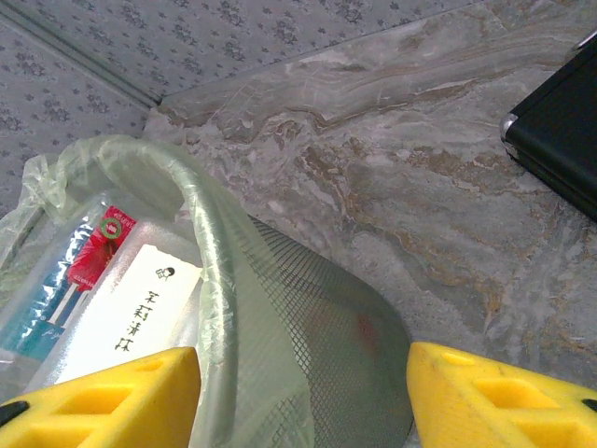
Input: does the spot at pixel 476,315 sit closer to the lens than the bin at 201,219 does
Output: no
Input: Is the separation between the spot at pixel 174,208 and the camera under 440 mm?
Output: yes
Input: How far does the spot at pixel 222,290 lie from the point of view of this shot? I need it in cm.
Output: 12.7 cm
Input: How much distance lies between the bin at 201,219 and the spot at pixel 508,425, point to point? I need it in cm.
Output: 11.9 cm
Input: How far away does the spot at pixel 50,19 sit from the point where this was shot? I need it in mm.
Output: 666 mm
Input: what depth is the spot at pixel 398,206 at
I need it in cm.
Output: 40.9 cm
